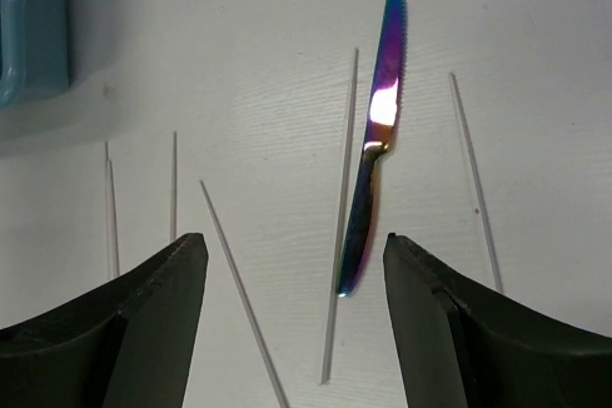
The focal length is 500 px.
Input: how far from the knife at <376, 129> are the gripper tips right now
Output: Approximately 19 centimetres.
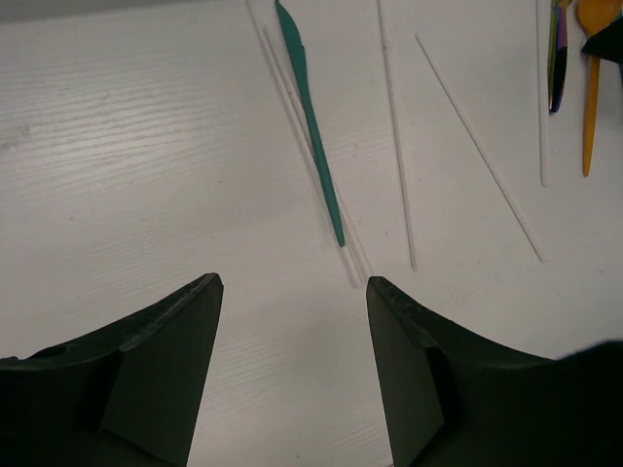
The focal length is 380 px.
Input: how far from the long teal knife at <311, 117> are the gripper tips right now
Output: Approximately 18 centimetres.
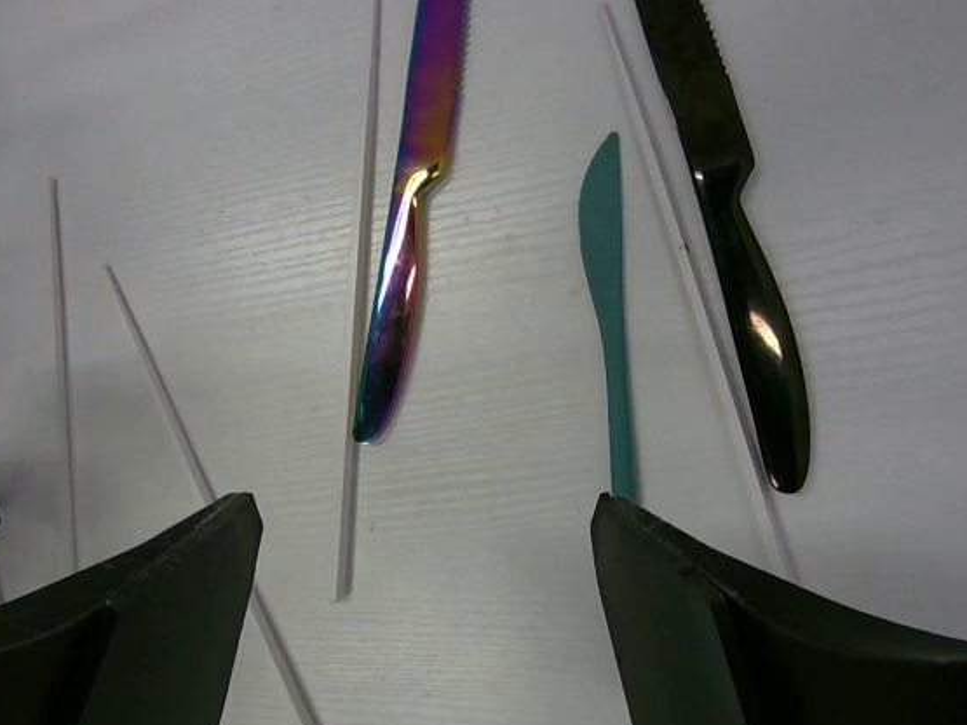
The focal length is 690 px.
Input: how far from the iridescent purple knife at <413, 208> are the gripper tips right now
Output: Approximately 14 centimetres.
